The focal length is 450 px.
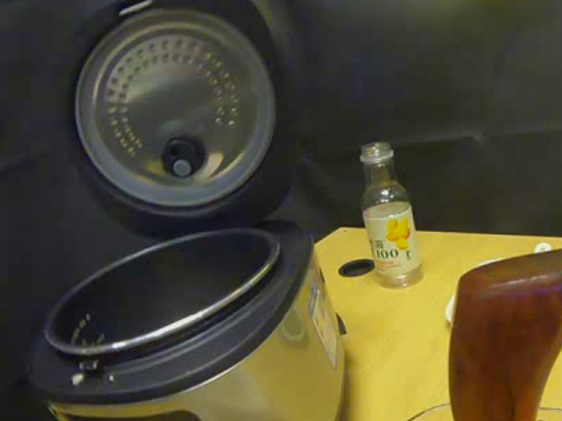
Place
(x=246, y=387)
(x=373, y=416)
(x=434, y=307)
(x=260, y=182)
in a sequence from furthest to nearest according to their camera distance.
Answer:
(x=434, y=307), (x=260, y=182), (x=373, y=416), (x=246, y=387)

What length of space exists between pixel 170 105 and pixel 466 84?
499mm

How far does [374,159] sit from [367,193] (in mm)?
50

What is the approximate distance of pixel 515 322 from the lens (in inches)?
2.82

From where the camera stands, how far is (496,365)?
0.076m

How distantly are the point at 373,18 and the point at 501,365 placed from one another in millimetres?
793

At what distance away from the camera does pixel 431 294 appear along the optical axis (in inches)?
20.34

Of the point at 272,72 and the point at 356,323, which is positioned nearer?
the point at 272,72

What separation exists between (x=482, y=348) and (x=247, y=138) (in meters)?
0.363

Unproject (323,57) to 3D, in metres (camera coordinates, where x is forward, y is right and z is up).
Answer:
(0.818, 0.055, 0.327)

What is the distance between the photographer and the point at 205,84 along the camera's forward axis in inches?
16.39

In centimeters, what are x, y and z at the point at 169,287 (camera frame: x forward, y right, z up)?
(44.0, -12.1, -8.0)

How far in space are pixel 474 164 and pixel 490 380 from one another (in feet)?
2.345

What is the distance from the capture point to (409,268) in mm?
544

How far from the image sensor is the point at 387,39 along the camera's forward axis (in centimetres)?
73.3

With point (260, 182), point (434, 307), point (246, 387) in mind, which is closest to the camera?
point (246, 387)

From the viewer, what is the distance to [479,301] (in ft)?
0.246

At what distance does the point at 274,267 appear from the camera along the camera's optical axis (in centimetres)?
31.9

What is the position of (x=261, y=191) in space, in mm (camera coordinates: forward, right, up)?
(413, -19, 20)

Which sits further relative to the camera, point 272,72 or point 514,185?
point 514,185

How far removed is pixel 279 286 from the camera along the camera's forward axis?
290 millimetres

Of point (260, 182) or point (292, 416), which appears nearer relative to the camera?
point (292, 416)

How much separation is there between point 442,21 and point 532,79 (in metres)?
0.195
